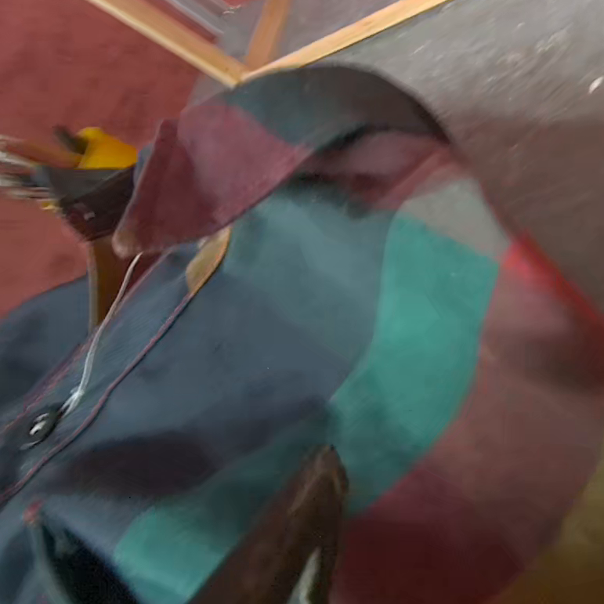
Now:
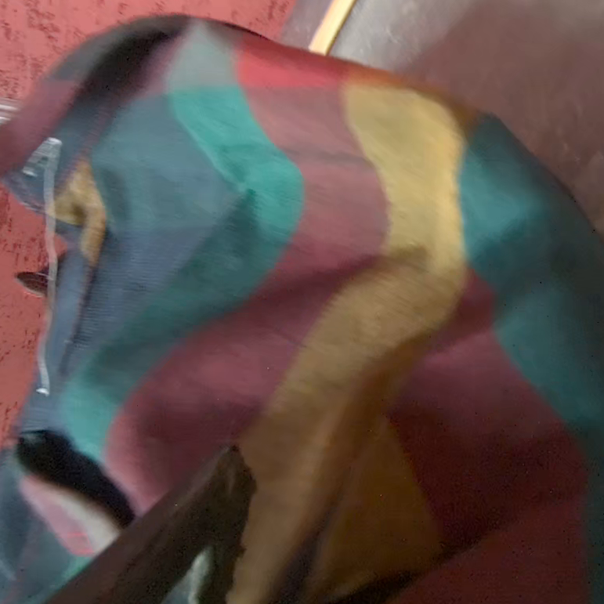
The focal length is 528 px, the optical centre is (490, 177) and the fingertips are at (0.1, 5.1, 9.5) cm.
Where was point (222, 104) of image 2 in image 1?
[460, 269]
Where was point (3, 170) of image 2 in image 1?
[195, 233]
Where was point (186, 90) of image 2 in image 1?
[430, 228]
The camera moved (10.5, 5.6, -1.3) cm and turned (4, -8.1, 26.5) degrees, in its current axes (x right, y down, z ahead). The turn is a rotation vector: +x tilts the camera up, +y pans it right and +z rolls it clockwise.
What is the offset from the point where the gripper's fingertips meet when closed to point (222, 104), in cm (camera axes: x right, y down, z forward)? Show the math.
Same point in image 1: (460, 269)
Lens distortion: small
Without the rotation = (460, 269) rotated by (-4, 8.1, -26.5) degrees = (586, 294)
Parallax in x = 586 − 222 = 364 px
Pixels from centre = 586 − 490 = 96 px
Depth = (focal length × move right − pixels from centre × move ahead) / parallax = (528 × 10.5 − 96 × (-1.3)) / 364 = (5544 − (-124.8)) / 364 = 5668.8 / 364 = 15.6 cm
Right of the camera ≈ -7.9 cm
Down from the camera ≈ -2.0 cm
From the fingertips = (right, down, depth) − fingertips = (-7.9, -2.0, 15.6) − (0.1, 5.1, 9.5) = (-8.0, -7.1, 6.1) cm
Between the fingers? no
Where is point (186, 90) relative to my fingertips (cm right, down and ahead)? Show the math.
Same point in image 1: (430, 228)
Lens distortion: small
Without the rotation = (430, 228) rotated by (-4, 8.1, -26.5) degrees = (540, 269)
Parallax in x = 540 − 186 = 354 px
Pixels from centre = 540 − 490 = 50 px
Depth = (focal length × move right − pixels from centre × move ahead) / parallax = (528 × 10.5 − 50 × (-1.3)) / 354 = (5544 − (-65)) / 354 = 5609 / 354 = 15.8 cm
Right of the camera ≈ -9.1 cm
Down from the camera ≈ -2.4 cm
From the fingertips = (right, down, depth) − fingertips = (-9.1, -2.4, 15.8) − (0.1, 5.1, 9.5) = (-9.2, -7.5, 6.3) cm
Between the fingers? no
